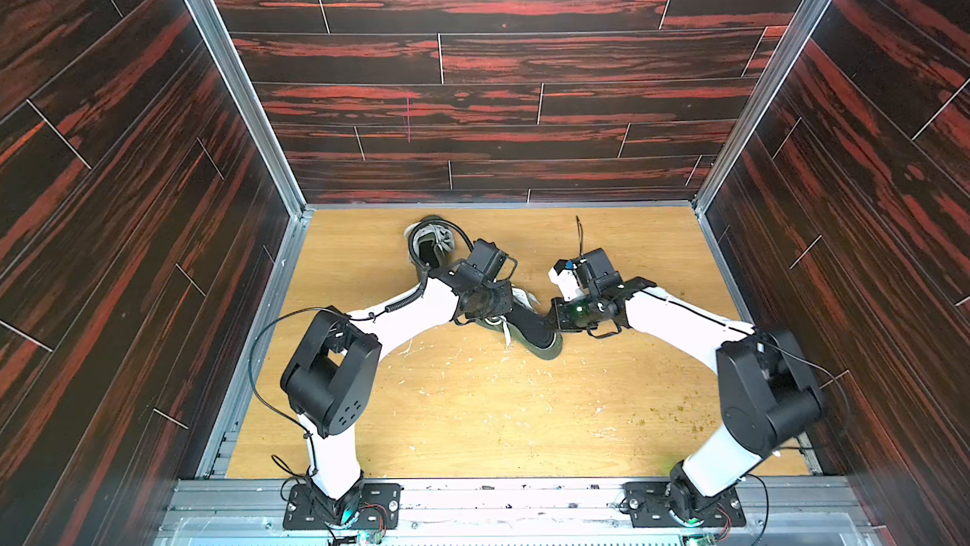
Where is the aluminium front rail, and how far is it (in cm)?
(591, 506), 76.5 cm
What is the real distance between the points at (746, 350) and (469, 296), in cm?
37.4
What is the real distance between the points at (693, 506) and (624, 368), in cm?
29.2
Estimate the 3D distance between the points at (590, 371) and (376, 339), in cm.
57.2
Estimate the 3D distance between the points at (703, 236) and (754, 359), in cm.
77.7
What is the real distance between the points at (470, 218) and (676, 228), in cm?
57.9
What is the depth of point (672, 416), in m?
0.855
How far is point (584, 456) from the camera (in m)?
0.808
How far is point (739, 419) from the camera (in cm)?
48.3
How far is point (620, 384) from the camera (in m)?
0.899
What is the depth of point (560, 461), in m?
0.805
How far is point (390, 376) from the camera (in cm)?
91.1
